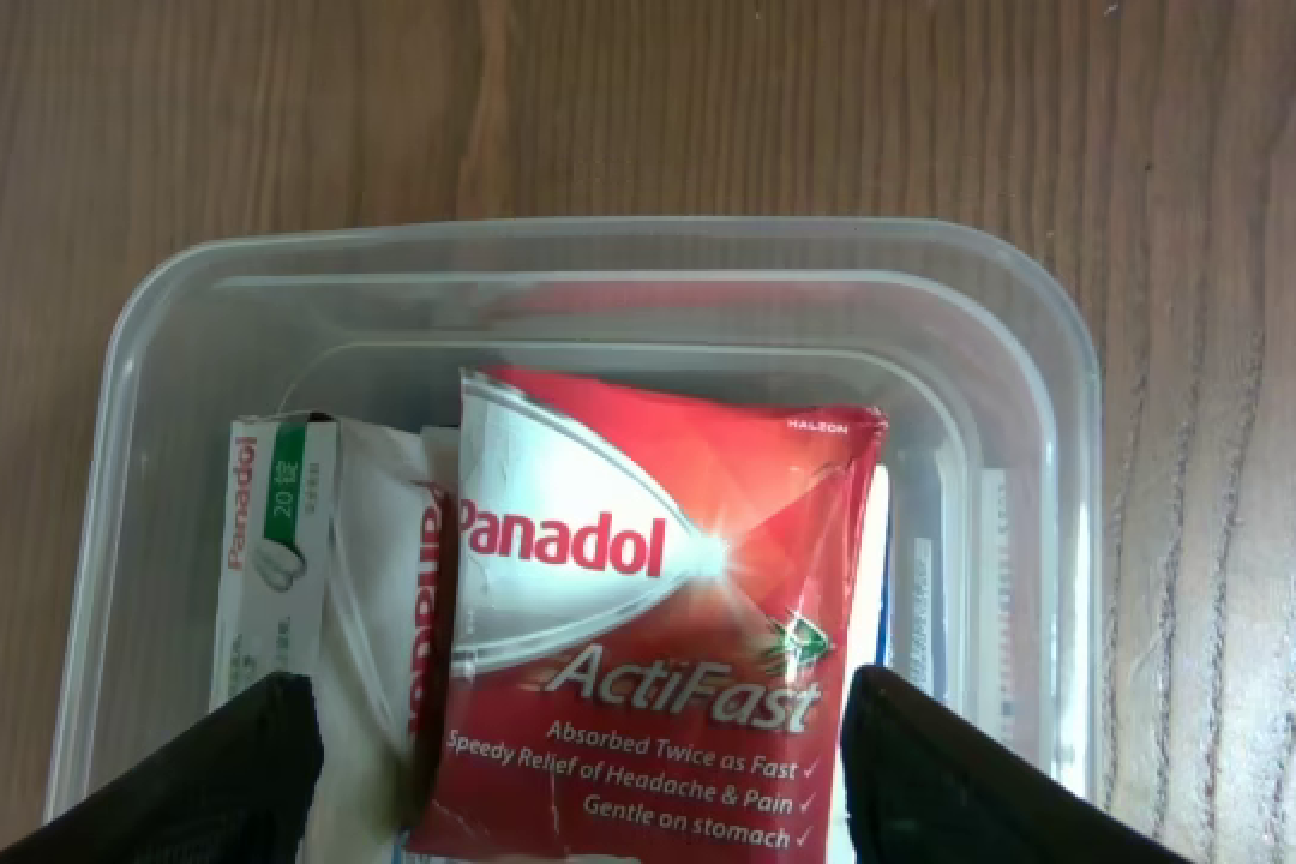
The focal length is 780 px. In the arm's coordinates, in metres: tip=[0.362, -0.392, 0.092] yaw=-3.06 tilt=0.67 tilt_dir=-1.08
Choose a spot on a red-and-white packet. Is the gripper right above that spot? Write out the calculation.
Red-and-white packet: at (663, 507)
Going straight down, the gripper lands at: (607, 676)
Error right in the image ≈ 0.009 m
Error up in the image ≈ 0.026 m
Image right, in the arm's axes = (cos(yaw), sin(yaw)) = (cos(-3.06), sin(-3.06)) = (-0.997, -0.082)
Image up, in the arm's axes = (-sin(yaw), cos(yaw)) = (0.082, -0.997)
Move = error right · image right + error up · image up = 0.009 · (-0.997, -0.082) + 0.026 · (0.082, -0.997) = (-0.007, -0.027) m
New position = tip + move = (0.362, -0.392) + (-0.007, -0.027) = (0.355, -0.419) m
Distance to move = √((-0.007)² + (-0.027)²) = 0.028 m
Lined up (within 0.02 m)? 0.028 ≥ 0.02, so no
